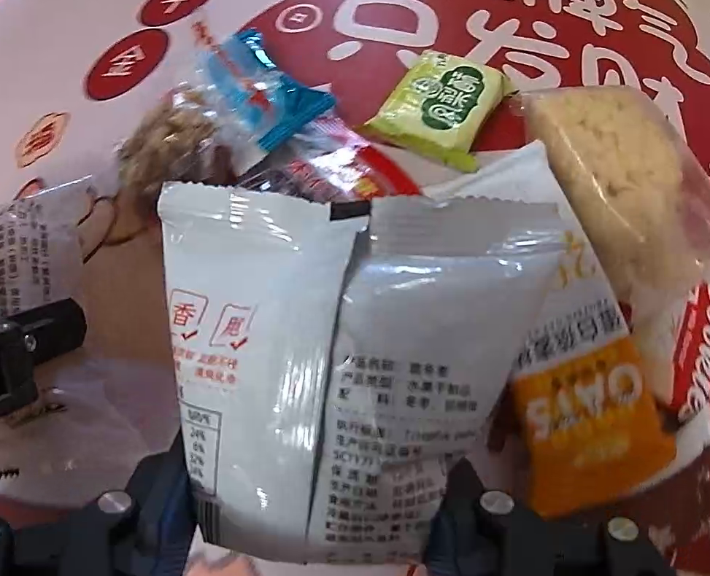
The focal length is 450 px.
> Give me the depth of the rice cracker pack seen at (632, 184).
~13.6 centimeters
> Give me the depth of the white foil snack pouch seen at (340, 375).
~8.3 centimeters
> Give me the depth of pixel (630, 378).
~11.5 centimeters
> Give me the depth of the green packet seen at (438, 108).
~16.7 centimeters
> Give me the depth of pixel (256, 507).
~8.7 centimeters
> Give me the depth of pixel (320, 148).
~17.4 centimeters
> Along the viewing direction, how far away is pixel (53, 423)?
~14.4 centimeters
